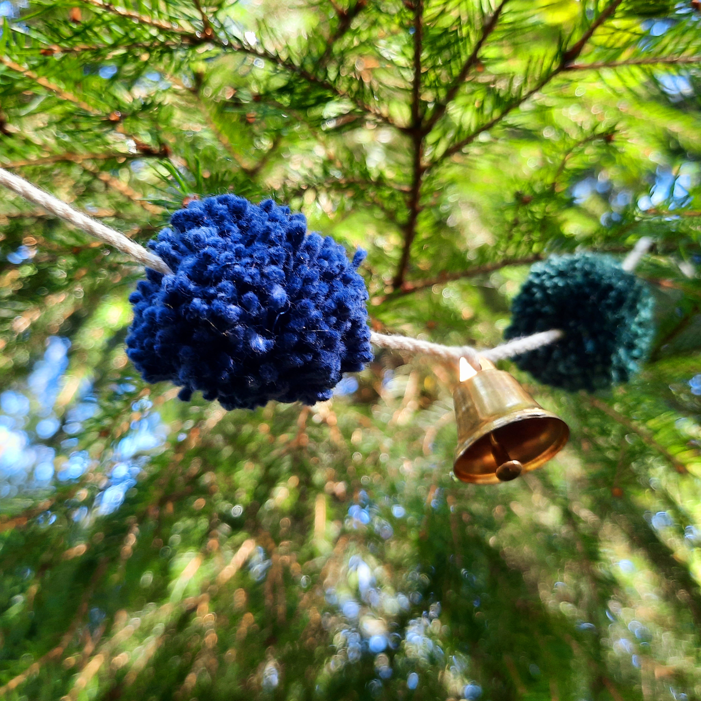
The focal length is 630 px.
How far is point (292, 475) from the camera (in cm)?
26.8
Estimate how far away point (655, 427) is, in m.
0.195
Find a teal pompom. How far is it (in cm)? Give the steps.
Position in the image: (584, 322)
Endpoints: (523, 287), (646, 357)
Size in pixels = sqrt((646 - 523)^2 + (357 - 287)^2) = 142 px
Real size ≈ 4.1 cm
Depth = focal length * real size / size in pixels = 630 * 4.1 / 142 = 18.2 cm
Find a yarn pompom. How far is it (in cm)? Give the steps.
Position in the image: (249, 306)
Endpoints: (137, 289), (367, 325)
Size in pixels = sqrt((367 - 137)^2 + (325 - 289)^2) = 233 px
Real size ≈ 4.7 cm
Depth = focal length * real size / size in pixels = 630 * 4.7 / 233 = 12.7 cm
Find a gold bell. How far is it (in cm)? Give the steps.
Position in the image: (500, 427)
Endpoints: (460, 359), (527, 471)
Size in pixels = sqrt((527 - 460)^2 + (471 - 359)^2) = 131 px
Real size ≈ 3.3 cm
Depth = focal length * real size / size in pixels = 630 * 3.3 / 131 = 15.9 cm
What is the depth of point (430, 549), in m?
0.231
